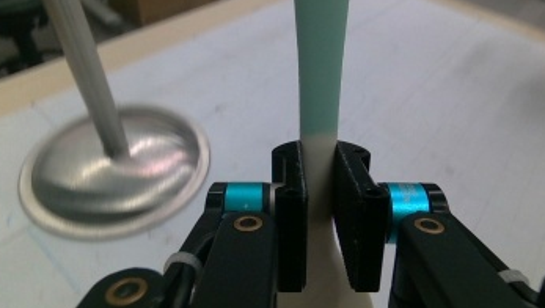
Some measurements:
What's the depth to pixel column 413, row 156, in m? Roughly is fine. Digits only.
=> 0.33
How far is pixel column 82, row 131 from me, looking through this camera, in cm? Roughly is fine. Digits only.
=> 30
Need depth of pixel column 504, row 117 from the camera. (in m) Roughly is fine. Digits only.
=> 0.39
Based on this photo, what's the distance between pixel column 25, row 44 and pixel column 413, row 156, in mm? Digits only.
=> 1202
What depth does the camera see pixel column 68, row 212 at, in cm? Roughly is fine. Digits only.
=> 25
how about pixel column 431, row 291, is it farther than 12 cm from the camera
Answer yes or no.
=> No
